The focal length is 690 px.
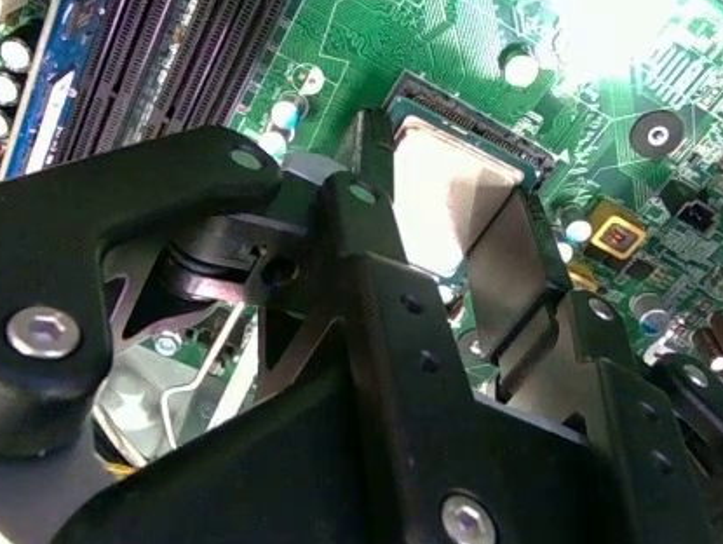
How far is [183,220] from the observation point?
96 millimetres

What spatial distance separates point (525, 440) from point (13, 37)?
4.92 inches

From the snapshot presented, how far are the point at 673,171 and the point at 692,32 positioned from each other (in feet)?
0.111

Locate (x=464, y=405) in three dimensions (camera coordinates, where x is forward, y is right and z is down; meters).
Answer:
(0.078, 0.012, 0.015)

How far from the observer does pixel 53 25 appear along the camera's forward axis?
116 millimetres

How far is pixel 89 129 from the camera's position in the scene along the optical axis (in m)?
0.156

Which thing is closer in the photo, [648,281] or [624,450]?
[624,450]

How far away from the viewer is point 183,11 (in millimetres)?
144

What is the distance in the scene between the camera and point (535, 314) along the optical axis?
12.9 cm

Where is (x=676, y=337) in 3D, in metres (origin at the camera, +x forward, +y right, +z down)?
(0.190, 0.088, 0.018)

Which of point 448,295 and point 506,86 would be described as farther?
point 448,295

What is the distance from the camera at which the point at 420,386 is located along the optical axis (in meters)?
0.078

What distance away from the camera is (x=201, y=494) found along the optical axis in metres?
0.063

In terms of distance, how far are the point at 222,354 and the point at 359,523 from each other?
4.97 inches

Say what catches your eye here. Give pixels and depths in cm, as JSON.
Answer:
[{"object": "cpu", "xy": [445, 189], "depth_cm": 15.9}]

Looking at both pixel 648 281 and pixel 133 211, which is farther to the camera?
pixel 648 281

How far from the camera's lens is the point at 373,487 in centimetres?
7.0

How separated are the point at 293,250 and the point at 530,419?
0.045m
